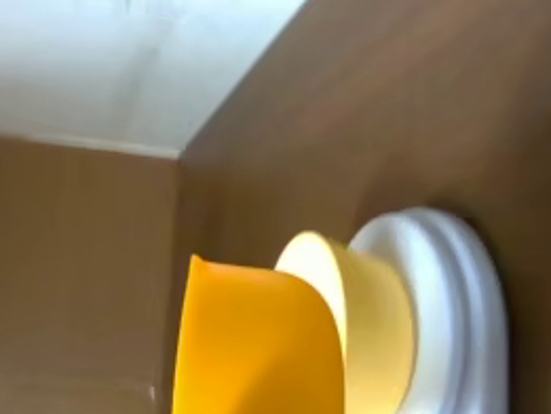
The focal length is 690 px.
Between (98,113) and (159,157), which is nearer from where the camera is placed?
(98,113)

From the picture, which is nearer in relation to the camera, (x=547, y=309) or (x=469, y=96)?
(x=547, y=309)

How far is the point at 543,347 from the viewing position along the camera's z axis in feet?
1.086

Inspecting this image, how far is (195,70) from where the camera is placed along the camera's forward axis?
0.861 meters

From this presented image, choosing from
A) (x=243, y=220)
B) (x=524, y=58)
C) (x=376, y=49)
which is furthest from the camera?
(x=243, y=220)

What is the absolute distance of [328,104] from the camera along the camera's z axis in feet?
2.022

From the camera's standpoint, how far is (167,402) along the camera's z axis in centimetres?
112.6

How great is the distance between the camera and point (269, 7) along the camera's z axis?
706 millimetres

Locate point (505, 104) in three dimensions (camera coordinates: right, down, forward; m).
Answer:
(0.120, -0.053, 0.387)

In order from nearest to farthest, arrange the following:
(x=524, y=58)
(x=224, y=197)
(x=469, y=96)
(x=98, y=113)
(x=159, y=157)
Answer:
(x=524, y=58) → (x=469, y=96) → (x=224, y=197) → (x=98, y=113) → (x=159, y=157)

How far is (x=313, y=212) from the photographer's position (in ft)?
2.013

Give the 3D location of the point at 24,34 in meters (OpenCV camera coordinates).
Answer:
(-0.294, -0.202, 0.786)

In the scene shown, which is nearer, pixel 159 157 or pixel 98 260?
pixel 98 260

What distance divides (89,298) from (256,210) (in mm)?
478

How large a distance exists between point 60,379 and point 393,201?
2.565ft

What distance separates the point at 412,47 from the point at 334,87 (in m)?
0.124

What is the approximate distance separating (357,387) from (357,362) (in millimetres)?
13

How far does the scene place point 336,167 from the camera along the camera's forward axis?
0.583 m

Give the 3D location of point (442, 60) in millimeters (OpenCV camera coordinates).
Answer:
(102, -90, 453)

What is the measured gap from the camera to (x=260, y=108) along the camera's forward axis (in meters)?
0.805

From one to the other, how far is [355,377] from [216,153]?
2.207 feet

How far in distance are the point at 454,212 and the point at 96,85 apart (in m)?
0.634

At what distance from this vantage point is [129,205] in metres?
1.174
